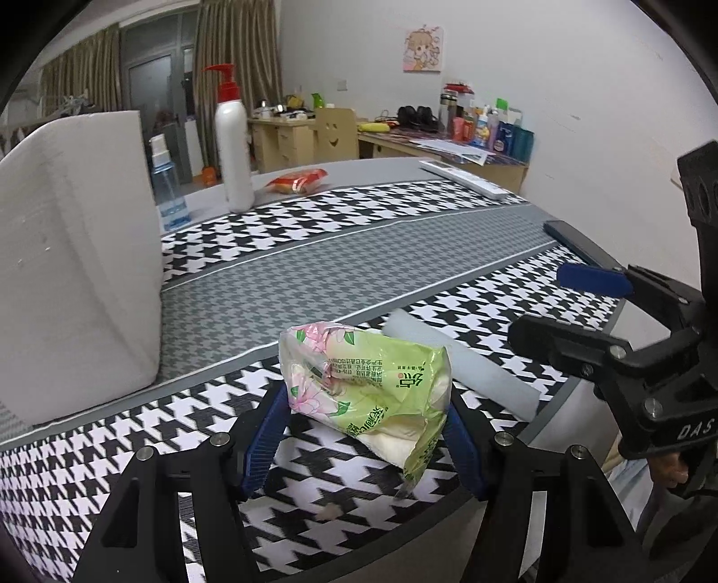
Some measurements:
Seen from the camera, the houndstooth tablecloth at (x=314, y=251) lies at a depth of 24.6 cm.
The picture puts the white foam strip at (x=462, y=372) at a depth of 14.7 cm.
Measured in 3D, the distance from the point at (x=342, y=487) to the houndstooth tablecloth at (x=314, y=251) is 19.7 cm.
